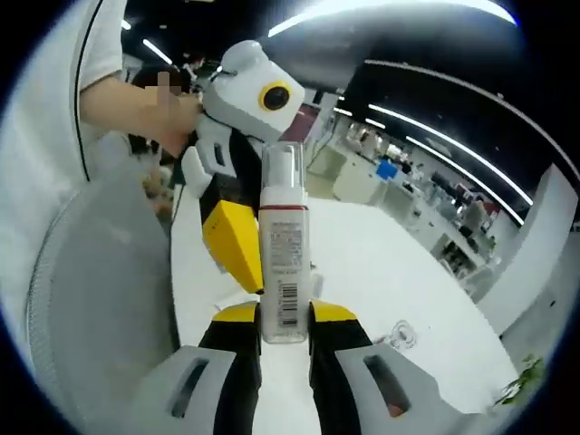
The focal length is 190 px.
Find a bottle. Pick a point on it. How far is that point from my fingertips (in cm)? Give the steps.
Where the fingertips would meet: pixel (302, 296), depth ≈ 12.8 cm
Bottle: pixel (283, 217), depth ≈ 10.1 cm
Forward = object depth − fingertip depth = 10.1 − 12.8 = -2.7 cm
Right of the fingertips ≈ -1.3 cm
Down from the fingertips ≈ -5.6 cm
Straight-line distance = √(forward² + right² + down²) = √((-2.7)² + (-1.3)² + (-5.6)²) = 6.4 cm
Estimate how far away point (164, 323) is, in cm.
23.7
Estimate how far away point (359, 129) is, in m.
4.724
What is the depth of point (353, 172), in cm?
278.9
